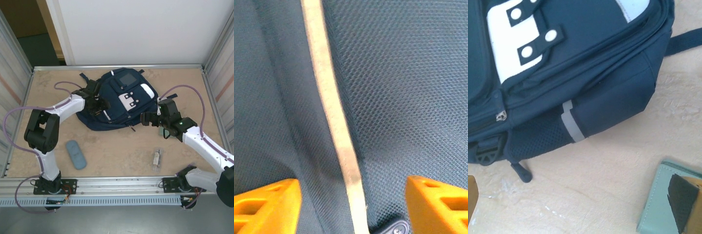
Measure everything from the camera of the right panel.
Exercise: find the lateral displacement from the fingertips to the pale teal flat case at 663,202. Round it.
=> Right 9 centimeters
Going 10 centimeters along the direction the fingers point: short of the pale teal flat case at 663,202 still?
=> Nope
